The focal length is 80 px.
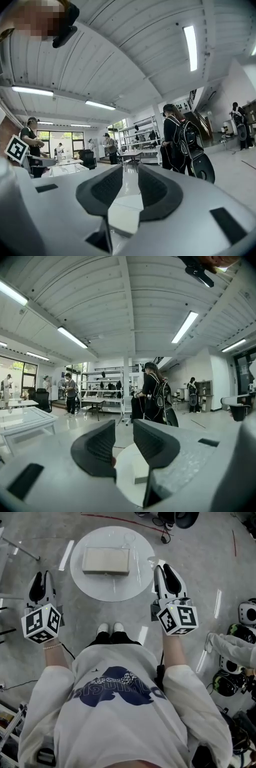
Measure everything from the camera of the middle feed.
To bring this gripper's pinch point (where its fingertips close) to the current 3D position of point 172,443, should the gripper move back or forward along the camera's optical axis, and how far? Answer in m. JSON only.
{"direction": "back", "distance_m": 0.060}

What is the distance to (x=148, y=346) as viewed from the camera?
3093 mm

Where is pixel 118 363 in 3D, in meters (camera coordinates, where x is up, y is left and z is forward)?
(1.223, 0.568, 4.316)

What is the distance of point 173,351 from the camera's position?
11.060ft

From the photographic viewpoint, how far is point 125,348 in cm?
314.3

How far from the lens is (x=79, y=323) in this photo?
5.028 feet

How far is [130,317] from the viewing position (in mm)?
1417

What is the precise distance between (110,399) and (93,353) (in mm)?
2253

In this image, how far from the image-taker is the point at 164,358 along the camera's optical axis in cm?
442.3

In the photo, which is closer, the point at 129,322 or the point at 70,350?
the point at 129,322

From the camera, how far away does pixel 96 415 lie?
8.892 feet

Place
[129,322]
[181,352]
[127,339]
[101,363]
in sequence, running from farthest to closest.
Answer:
[101,363] > [181,352] > [127,339] > [129,322]

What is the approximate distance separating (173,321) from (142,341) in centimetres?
134.7

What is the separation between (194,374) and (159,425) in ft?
16.29

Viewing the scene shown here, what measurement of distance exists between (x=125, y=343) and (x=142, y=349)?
964 millimetres

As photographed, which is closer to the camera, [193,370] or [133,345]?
[133,345]

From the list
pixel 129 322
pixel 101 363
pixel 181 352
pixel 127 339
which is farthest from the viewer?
pixel 101 363

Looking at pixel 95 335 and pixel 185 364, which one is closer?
pixel 95 335

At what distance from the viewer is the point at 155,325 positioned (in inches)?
72.14

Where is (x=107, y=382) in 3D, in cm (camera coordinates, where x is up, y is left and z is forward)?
(5.6, 92.3, 328.5)

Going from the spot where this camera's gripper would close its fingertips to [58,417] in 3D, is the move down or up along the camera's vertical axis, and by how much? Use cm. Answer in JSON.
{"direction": "down", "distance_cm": 115.7}

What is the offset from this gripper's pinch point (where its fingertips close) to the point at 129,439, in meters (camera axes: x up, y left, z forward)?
(-1.126, -0.032, 1.277)

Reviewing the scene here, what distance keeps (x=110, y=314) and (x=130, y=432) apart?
2964mm

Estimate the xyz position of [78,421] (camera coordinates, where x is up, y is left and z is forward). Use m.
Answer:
(-1.214, 1.593, 2.019)

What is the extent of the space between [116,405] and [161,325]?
371.7 cm

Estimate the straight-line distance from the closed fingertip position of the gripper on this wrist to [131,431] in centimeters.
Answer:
197.6

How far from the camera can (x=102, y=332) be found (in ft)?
6.74
